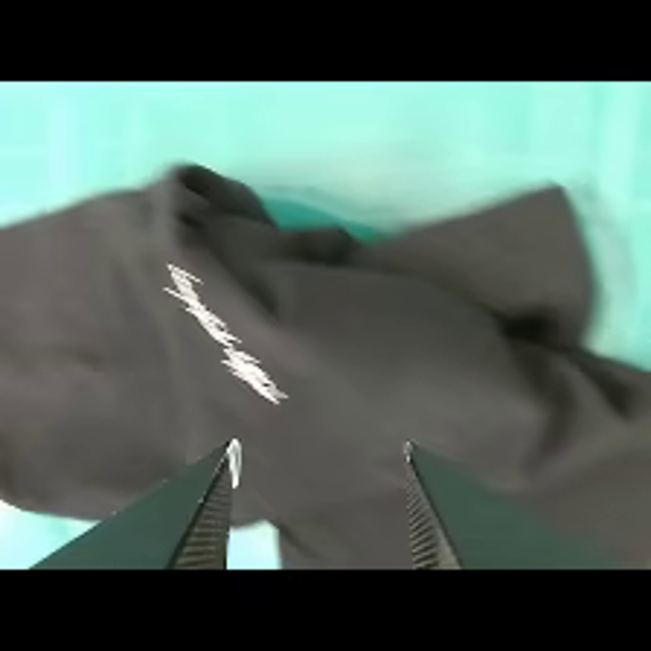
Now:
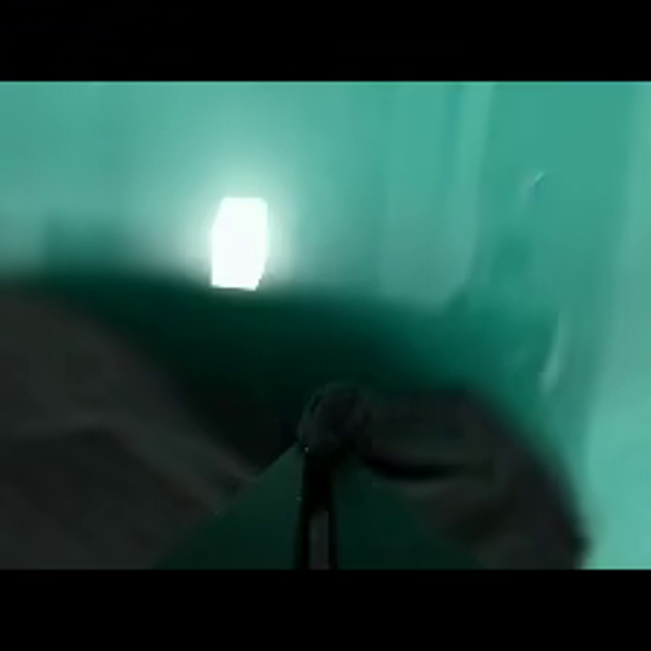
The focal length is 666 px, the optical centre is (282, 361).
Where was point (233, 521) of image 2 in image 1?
on the gripper
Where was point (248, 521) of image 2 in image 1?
on the gripper
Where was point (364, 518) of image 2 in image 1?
on the gripper
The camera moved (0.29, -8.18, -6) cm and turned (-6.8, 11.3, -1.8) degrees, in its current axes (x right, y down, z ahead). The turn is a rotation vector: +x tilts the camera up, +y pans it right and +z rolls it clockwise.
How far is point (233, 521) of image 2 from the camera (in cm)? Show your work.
Match in image 1: it moves with the camera, so can't triangulate
Depth ≈ 12.4 cm
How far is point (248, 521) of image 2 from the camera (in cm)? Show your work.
Match in image 1: it moves with the camera, so can't triangulate
Depth ≈ 12.3 cm
